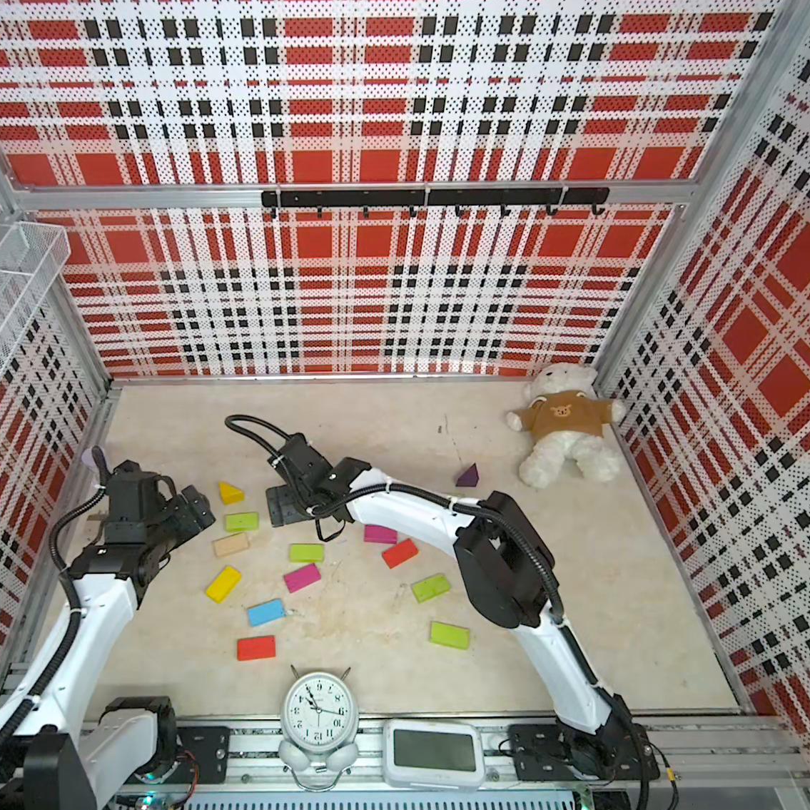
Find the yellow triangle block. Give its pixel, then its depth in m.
(229, 494), 1.024 m
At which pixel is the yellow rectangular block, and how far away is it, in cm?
(228, 579), 91.6 cm
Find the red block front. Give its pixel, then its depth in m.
(255, 648), 0.848 m
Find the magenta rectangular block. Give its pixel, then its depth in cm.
(297, 580), 91.9 cm
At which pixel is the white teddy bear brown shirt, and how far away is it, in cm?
(567, 420), 105.8 cm
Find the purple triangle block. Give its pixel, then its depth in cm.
(469, 479), 103.4 cm
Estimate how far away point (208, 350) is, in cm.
123.6
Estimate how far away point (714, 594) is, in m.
0.91
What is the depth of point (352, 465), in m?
0.72
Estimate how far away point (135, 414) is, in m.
1.19
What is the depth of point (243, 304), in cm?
113.3
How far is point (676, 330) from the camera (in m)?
1.00
